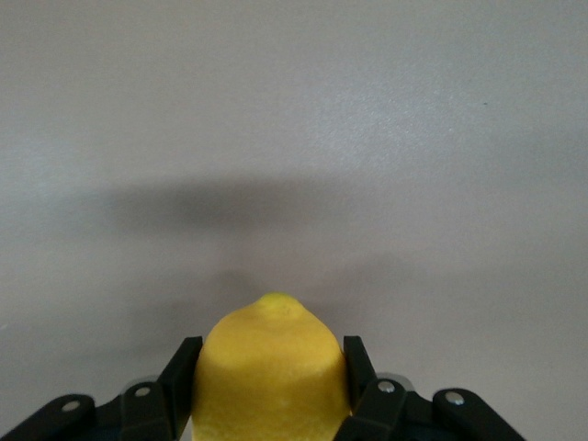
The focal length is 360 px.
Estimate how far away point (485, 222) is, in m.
0.203
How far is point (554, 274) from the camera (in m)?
0.207
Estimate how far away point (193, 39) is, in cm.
19.0
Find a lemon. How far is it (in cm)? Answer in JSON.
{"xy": [270, 376], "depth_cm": 11.9}
